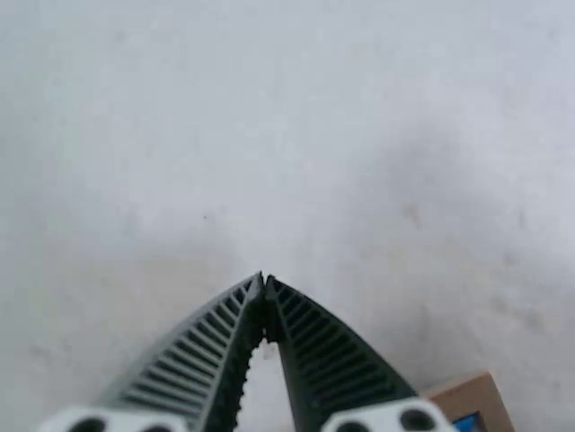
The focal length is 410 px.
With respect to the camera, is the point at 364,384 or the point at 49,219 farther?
the point at 49,219

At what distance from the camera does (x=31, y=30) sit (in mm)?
153

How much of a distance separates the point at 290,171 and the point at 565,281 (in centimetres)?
11.2

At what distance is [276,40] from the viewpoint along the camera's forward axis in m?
0.16

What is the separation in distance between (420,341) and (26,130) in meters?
0.16

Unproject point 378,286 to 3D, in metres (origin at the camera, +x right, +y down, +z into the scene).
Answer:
(0.037, 0.028, 0.149)

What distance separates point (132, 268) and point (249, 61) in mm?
89

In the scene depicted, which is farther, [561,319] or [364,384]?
[561,319]

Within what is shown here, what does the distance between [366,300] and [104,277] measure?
0.302 feet

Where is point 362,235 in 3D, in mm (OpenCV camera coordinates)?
(31, 9, 152)

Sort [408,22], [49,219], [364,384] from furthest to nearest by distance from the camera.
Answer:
[408,22] → [49,219] → [364,384]

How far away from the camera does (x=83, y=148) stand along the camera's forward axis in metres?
0.15

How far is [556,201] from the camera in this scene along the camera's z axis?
16.1 centimetres

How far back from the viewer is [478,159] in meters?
0.16

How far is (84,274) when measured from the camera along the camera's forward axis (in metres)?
0.14

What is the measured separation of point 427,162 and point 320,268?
0.196 ft

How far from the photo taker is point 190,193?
0.15 meters

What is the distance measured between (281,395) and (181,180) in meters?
0.08

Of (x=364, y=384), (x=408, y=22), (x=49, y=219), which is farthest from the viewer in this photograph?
(x=408, y=22)

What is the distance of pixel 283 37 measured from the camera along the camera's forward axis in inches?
6.44

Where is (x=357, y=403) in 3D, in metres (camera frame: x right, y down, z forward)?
(0.016, 0.038, 0.081)

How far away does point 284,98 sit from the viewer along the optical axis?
0.522 ft
